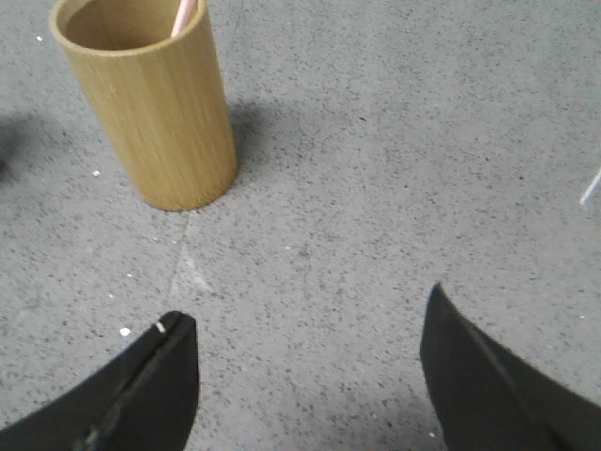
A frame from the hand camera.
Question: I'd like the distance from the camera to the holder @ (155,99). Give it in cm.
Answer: 25

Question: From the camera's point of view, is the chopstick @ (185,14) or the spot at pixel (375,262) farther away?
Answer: spot at pixel (375,262)

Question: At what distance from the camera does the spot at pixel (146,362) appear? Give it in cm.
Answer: 9

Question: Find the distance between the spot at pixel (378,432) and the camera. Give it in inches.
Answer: 10

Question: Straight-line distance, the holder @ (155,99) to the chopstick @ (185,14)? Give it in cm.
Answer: 5

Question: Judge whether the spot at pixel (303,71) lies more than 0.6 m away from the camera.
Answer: no

